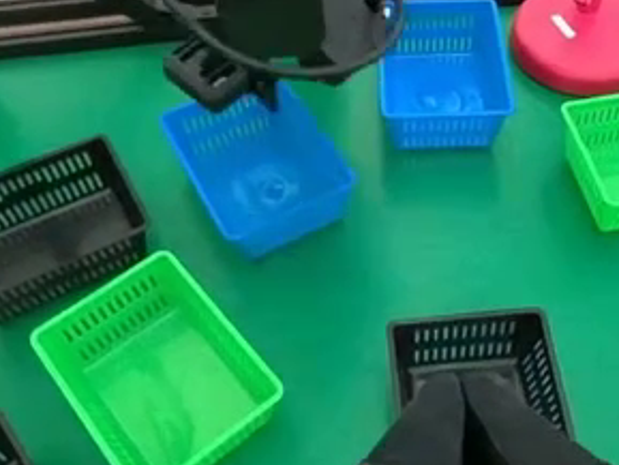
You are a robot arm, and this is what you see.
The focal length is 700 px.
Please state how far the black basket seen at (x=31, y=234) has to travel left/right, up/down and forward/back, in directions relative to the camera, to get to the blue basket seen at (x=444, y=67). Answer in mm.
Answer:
right by 356 mm, up by 172 mm, forward by 104 mm
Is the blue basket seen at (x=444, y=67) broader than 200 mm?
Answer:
no
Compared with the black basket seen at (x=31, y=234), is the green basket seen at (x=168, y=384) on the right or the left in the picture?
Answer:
right
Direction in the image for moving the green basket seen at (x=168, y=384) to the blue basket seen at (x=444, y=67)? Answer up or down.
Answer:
up
